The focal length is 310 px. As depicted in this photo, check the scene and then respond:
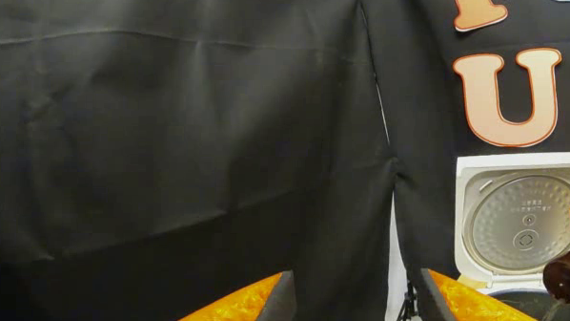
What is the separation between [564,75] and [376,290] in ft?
3.52

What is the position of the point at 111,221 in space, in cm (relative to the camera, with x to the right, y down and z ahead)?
(-30.4, 11.6, 45.9)

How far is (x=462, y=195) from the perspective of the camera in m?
0.38

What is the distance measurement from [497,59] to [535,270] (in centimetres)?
68.2

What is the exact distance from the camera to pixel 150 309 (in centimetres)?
49.8

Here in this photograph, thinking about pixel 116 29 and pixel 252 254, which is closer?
pixel 116 29

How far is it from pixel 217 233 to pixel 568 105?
94.3 centimetres

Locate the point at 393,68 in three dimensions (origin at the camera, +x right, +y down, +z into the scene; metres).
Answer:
(0.366, -0.367, 0.968)

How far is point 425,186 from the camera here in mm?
974

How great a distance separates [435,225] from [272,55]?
83.5 centimetres

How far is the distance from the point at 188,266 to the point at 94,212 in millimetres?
220

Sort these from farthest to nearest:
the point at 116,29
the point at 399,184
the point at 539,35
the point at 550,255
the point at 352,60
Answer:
the point at 399,184 → the point at 352,60 → the point at 539,35 → the point at 116,29 → the point at 550,255

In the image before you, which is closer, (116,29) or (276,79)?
(116,29)

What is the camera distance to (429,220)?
98.1 cm

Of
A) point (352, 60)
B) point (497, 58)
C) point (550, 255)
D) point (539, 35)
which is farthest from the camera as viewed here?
point (352, 60)

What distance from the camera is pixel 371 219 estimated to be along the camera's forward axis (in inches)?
38.40

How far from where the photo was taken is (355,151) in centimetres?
92.3

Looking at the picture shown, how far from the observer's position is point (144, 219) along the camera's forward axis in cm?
50.0

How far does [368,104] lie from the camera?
3.191 feet

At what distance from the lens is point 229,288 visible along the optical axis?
2.041ft

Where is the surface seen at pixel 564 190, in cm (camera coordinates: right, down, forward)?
(38.5, 5.4, 29.3)

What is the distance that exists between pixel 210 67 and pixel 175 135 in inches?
6.85

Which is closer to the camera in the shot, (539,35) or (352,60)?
(539,35)
